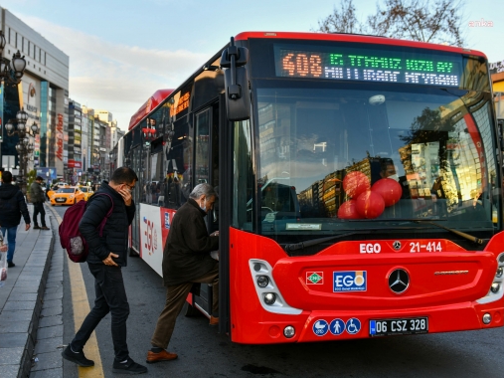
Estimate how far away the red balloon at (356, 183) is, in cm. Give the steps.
Opposite edges: (353, 171), (353, 198)
Actual size ≈ 21.6 cm
Size in pixels = 198 − 171 = 27 px
Focal length ≈ 570 px
Distance = focal length × actual size / size in pixels = 570 × 21.6 / 27 = 456.0 cm
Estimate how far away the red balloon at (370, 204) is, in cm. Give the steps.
Opposite edges: (356, 204), (384, 204)
Actual size ≈ 22.7 cm
Size in pixels = 384 − 356 = 28 px
Distance = focal length × actual size / size in pixels = 570 × 22.7 / 28 = 462.1 cm
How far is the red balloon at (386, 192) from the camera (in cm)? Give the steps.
Opposite edges: (377, 180), (396, 202)
Actual size ≈ 23.4 cm
Size in pixels = √((396 − 377)² + (202 − 180)²) = 29 px
Distance = focal length × actual size / size in pixels = 570 × 23.4 / 29 = 459.9 cm
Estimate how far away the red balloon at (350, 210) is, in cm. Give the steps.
Opposite edges: (337, 216), (362, 216)
Actual size ≈ 20.0 cm
Size in pixels = 362 − 337 = 25 px
Distance = focal length × actual size / size in pixels = 570 × 20.0 / 25 = 456.0 cm
